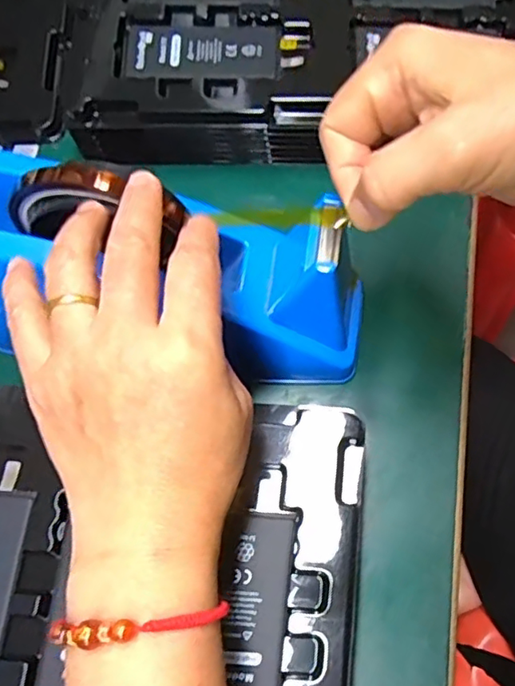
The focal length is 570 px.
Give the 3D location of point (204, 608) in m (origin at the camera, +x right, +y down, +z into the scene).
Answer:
(-0.019, 0.099, 0.204)

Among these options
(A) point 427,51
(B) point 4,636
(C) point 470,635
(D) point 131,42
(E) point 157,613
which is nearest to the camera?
(E) point 157,613

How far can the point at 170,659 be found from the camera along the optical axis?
7.47 inches

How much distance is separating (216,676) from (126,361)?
11.7cm

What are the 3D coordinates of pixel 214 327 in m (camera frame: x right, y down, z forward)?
(-0.014, -0.004, 0.223)

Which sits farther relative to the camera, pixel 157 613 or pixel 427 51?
pixel 427 51

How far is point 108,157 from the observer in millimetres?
424

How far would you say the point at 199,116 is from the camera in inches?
15.53

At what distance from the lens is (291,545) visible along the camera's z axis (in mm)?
263

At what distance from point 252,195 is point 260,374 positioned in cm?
14.9

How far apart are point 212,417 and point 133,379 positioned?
0.098ft

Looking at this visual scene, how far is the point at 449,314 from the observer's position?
13.96 inches

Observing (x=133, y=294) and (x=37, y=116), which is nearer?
(x=133, y=294)

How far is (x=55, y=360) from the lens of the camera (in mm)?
225

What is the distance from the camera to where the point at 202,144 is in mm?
417

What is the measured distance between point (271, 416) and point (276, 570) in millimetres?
77

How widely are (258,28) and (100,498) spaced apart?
33.4 cm

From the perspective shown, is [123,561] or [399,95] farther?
[399,95]

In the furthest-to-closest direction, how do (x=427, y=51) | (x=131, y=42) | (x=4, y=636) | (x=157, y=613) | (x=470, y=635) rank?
(x=470, y=635)
(x=131, y=42)
(x=4, y=636)
(x=427, y=51)
(x=157, y=613)

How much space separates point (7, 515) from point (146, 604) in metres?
0.120

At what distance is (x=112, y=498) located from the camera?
213 mm

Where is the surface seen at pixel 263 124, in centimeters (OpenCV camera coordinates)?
(0.8, -13.3, 39.4)

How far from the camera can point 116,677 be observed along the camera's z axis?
187 millimetres
